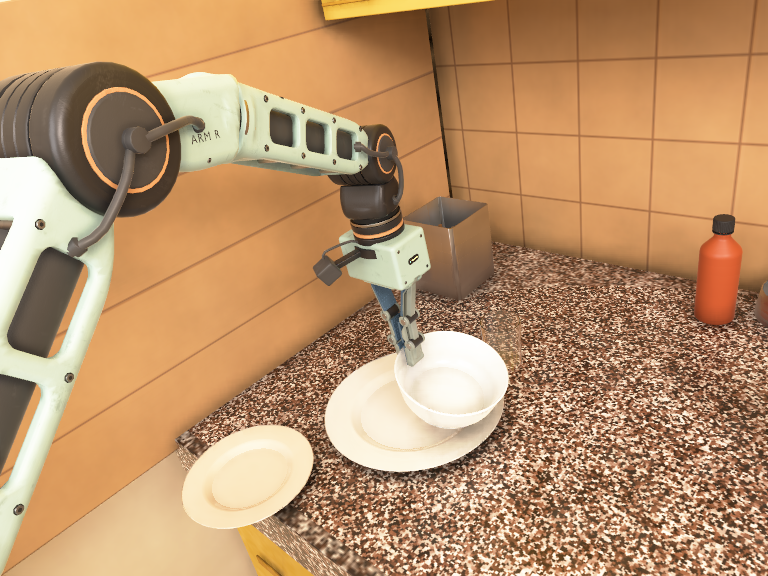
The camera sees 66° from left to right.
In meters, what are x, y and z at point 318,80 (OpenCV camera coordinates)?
(-0.106, -0.337, 0.962)

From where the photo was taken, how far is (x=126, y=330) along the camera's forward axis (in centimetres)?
81.5

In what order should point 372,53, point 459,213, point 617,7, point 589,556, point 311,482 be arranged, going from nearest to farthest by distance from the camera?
1. point 589,556
2. point 311,482
3. point 617,7
4. point 372,53
5. point 459,213

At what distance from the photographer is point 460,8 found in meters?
1.114

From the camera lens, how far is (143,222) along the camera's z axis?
2.624 ft

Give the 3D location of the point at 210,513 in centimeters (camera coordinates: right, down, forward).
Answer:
(-21.9, 28.5, 74.9)

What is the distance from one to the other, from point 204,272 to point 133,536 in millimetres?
484

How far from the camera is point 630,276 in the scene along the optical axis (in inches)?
42.51

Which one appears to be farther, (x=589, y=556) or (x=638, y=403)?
(x=638, y=403)

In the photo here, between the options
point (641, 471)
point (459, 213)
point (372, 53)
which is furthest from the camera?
point (459, 213)

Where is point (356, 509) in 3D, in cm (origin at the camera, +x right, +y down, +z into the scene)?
(-3.4, 27.3, 73.0)

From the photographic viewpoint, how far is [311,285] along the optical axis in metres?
1.047

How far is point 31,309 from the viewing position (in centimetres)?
32.5

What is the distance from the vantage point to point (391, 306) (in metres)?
0.795

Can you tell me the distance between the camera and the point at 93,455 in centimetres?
81.9

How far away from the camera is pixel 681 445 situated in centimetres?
72.7

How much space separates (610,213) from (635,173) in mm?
93

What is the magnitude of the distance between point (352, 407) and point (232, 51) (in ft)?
1.774

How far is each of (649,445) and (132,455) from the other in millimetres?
708

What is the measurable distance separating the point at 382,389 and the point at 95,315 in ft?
1.991

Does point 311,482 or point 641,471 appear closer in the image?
point 641,471

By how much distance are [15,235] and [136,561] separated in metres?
0.895

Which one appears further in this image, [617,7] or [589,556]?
[617,7]
